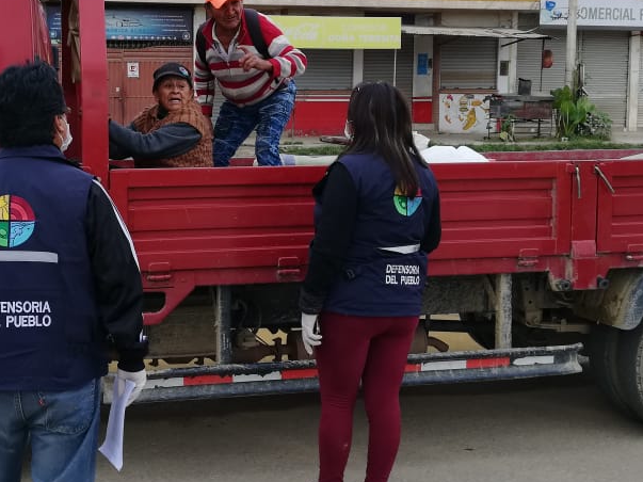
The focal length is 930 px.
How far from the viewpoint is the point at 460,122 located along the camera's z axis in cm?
2683

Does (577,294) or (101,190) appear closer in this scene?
(101,190)

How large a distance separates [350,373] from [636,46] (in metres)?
26.9

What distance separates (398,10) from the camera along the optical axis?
84.6 ft

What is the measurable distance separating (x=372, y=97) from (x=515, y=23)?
24339 millimetres

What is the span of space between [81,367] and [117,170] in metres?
1.40

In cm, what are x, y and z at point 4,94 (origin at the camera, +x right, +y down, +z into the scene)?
(-86, -40, 244)

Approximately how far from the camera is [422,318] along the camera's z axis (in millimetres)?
4850

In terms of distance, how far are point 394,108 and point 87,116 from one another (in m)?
1.20

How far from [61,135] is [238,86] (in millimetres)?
2214

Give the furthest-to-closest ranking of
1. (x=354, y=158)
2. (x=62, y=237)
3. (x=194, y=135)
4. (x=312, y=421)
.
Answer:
1. (x=312, y=421)
2. (x=194, y=135)
3. (x=354, y=158)
4. (x=62, y=237)

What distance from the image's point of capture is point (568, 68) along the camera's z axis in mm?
25775

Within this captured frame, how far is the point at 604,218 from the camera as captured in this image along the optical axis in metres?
4.51

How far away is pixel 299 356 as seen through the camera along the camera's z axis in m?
4.48

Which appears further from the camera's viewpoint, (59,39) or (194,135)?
(59,39)

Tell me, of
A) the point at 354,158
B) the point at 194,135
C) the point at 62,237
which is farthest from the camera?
the point at 194,135

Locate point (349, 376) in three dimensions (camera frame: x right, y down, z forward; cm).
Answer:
(10, 53, 370)

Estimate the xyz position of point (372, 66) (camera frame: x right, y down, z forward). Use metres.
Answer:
(1.43, -4.93, 26.24)

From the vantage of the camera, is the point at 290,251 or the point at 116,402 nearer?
the point at 116,402

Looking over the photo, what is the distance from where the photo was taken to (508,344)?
15.1 ft

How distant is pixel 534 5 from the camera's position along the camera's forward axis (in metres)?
26.4

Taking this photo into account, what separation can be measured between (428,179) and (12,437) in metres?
1.87

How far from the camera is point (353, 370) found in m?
3.69
